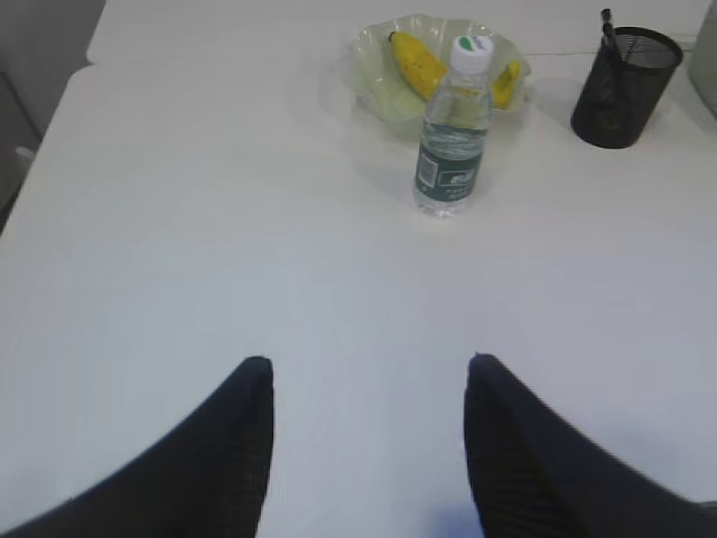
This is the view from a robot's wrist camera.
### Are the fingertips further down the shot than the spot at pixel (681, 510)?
No.

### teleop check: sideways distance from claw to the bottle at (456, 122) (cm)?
Roughly 7.9 cm right.

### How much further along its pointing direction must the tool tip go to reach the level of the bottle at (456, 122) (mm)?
378 mm.

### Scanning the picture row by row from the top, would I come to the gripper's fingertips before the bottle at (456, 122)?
No.

